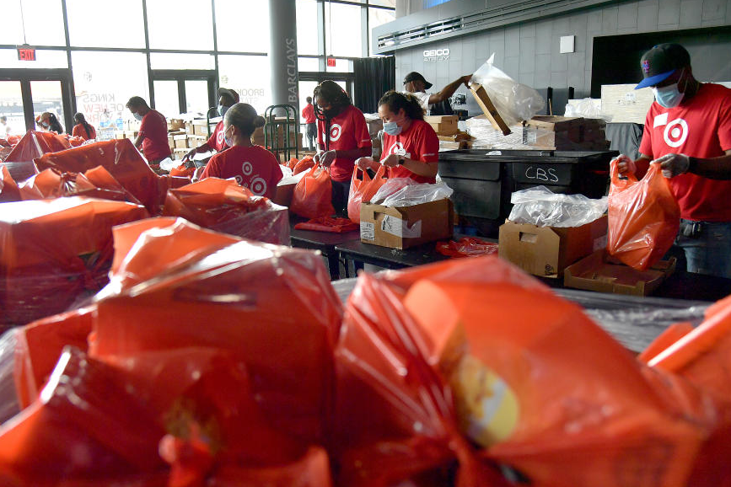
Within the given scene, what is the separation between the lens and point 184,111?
12.2 meters

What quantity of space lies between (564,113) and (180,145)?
6.52 meters

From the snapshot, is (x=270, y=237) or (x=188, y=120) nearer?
(x=270, y=237)

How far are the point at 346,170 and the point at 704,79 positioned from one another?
20.3 ft

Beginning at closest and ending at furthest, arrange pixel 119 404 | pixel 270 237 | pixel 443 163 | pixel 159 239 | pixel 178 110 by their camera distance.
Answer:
pixel 119 404, pixel 159 239, pixel 270 237, pixel 443 163, pixel 178 110

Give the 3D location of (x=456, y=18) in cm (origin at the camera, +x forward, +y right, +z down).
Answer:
(969, 170, -421)

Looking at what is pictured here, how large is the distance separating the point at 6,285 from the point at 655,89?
2.60 metres

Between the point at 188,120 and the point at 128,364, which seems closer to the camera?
the point at 128,364

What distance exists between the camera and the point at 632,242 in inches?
78.7

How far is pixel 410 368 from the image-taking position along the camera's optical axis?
50 cm

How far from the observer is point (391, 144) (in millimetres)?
3483

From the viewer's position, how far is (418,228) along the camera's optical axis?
2642mm

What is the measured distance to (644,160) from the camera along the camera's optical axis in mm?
2446

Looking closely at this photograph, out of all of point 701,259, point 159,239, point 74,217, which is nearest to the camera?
point 159,239

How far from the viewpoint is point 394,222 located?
260 cm

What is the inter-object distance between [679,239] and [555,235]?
2.63 ft

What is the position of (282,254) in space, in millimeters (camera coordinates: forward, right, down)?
(684, -109, 14)

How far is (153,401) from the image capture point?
51 cm

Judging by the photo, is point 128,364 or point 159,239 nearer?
point 128,364

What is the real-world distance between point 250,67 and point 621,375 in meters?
13.4

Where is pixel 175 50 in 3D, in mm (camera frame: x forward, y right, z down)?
(11521, -4194, -4262)

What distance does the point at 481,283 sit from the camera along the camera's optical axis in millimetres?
478

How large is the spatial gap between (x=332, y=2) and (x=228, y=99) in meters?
9.30
